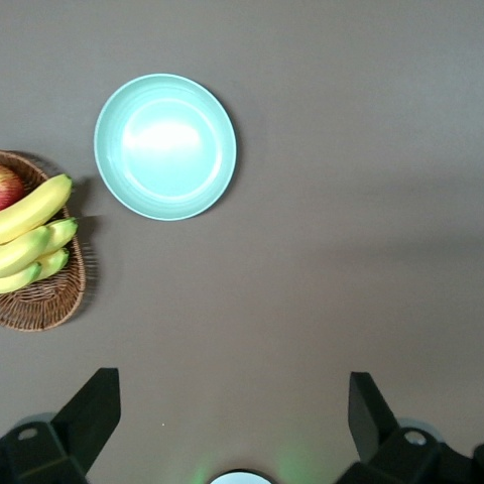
(1) In the real world, how wide is the plate near (165, 136)? In centimetres, please.
Solution: 19.6 centimeters
(2) Compute the depth of the brown wicker basket near (44, 305) in camera coordinates. In centimetres, please.
Solution: 62.1 centimeters
(3) In this picture, how far from the camera is the plate near (165, 136)? In centimetres, please.
Solution: 55.2 centimeters
(4) How far is the brown wicker basket near (44, 305) located from the plate near (165, 136)? In centimetres, please.
Solution: 33.3 centimeters
